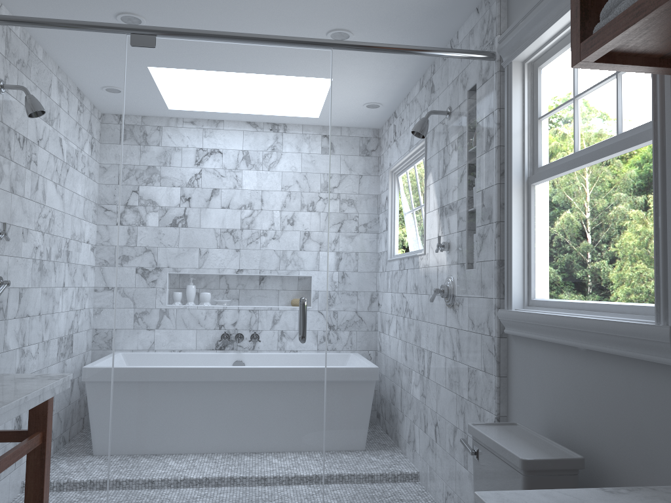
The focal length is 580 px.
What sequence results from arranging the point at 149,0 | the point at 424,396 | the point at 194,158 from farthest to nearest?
the point at 194,158 > the point at 424,396 > the point at 149,0

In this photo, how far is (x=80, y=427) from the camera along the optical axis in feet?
18.6

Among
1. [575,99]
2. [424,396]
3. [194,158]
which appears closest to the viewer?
[575,99]

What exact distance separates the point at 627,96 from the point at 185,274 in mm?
11055

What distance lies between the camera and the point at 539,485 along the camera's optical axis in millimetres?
1673

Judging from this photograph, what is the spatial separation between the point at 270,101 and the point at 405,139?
1.79 meters

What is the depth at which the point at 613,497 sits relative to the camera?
1266mm

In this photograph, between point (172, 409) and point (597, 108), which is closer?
point (172, 409)

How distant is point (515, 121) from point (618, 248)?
36.9 feet

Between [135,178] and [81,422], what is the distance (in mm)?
2803

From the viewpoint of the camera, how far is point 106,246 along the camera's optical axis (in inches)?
256

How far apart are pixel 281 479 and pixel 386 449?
1247 millimetres

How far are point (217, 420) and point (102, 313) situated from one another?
1.96 m

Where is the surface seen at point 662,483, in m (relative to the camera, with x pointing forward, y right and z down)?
(1.48, 0.83, 0.59)

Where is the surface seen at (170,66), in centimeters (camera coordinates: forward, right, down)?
(660, -188, -210)

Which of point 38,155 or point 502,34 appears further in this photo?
point 38,155

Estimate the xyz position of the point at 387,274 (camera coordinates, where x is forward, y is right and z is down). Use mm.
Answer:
(6636, 595, 266)

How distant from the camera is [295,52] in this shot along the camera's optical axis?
6.64 metres

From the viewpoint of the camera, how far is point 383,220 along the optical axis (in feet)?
23.3

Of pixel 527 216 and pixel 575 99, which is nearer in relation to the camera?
pixel 575 99

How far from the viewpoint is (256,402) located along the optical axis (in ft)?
17.2

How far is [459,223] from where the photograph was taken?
19.0 ft

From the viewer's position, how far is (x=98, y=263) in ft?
21.1
